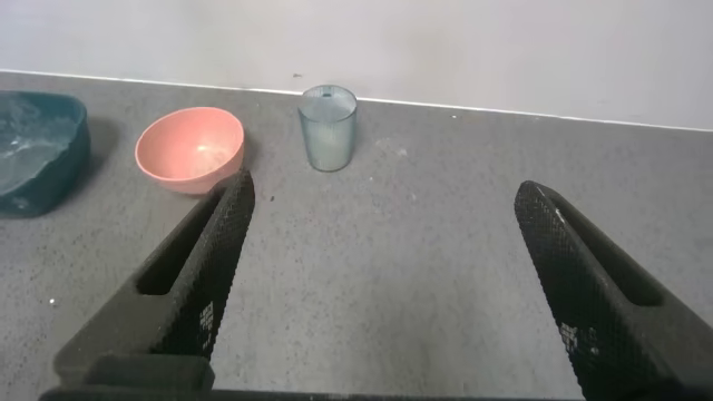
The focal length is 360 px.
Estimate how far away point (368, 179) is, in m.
0.568
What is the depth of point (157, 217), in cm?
51.5
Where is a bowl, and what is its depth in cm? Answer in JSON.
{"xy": [191, 149], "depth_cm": 56.4}
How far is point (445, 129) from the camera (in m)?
0.646
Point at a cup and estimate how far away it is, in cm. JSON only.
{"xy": [329, 127], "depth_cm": 49.2}
